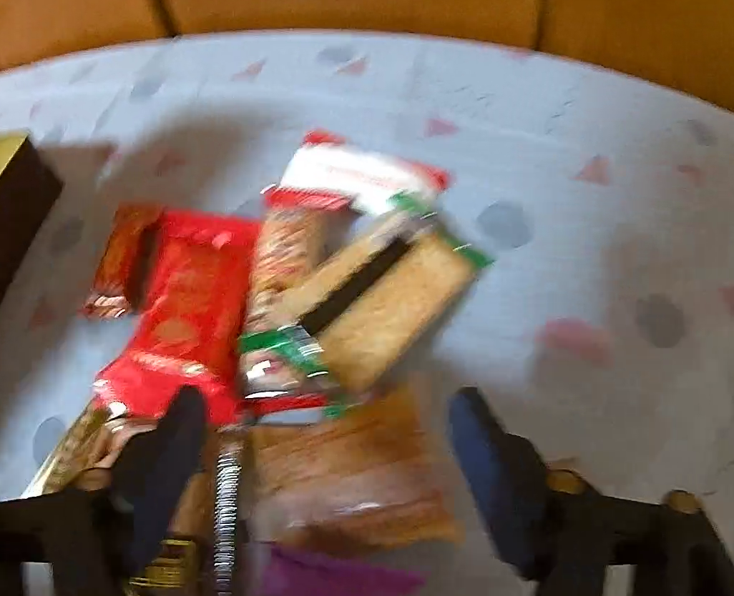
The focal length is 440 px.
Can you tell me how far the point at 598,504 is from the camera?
7.2cm

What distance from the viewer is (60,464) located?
0.16m

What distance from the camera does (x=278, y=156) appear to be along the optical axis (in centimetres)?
26.4

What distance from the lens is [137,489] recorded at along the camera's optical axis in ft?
0.23

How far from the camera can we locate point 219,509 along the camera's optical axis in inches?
6.11

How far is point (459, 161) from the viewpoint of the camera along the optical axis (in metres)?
0.25

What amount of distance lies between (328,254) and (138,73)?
295mm

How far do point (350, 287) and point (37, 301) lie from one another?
8.11 inches

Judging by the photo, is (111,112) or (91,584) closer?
(91,584)

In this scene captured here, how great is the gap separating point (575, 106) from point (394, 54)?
0.482ft

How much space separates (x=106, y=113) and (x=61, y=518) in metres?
0.36

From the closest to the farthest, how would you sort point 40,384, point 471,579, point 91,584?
point 91,584 < point 471,579 < point 40,384

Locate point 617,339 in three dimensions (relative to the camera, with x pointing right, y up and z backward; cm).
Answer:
(12.4, -2.1, -19.2)

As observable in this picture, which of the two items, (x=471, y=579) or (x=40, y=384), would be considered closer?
(x=471, y=579)

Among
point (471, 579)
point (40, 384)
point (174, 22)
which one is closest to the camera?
point (471, 579)

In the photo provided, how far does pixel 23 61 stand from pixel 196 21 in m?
0.35

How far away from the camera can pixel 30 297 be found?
22.5 centimetres

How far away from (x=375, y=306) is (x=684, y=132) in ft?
0.95

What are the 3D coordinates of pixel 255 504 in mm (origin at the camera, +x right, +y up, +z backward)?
(-44, -85, -162)

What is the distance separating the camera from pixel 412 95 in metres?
0.28

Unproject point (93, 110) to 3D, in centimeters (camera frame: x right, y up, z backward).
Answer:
(-24.6, 17.0, -31.7)

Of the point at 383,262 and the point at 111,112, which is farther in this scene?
the point at 111,112

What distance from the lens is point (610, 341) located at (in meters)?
0.19
